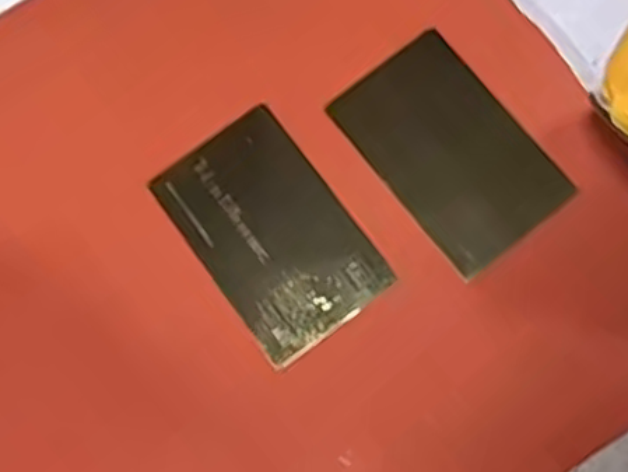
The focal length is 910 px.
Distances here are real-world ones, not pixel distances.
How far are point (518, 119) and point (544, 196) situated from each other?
3.1 centimetres

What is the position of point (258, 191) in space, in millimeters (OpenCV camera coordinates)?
(-20, -16, 337)

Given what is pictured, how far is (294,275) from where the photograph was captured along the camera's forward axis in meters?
0.326

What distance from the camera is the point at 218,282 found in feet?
1.080

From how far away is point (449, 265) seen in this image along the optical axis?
12.51 inches

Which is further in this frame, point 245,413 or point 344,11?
point 344,11

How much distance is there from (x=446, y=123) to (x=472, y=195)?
3.0 cm

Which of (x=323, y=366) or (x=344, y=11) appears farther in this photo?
(x=344, y=11)

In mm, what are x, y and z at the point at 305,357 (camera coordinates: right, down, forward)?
(-3, 42, 316)

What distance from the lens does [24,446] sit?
0.326 m

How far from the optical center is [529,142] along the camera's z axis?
329 millimetres

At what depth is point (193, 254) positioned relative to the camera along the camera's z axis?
33.4 cm

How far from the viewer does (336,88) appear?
0.344 meters

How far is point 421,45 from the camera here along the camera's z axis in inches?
13.55

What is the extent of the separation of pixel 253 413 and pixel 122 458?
0.158 feet

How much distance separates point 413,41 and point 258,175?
7.8 centimetres

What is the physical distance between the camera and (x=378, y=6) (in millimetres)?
350

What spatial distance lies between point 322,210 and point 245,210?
2.8 cm

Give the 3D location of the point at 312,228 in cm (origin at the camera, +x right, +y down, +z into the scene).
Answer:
(0.0, -0.3, 33.1)
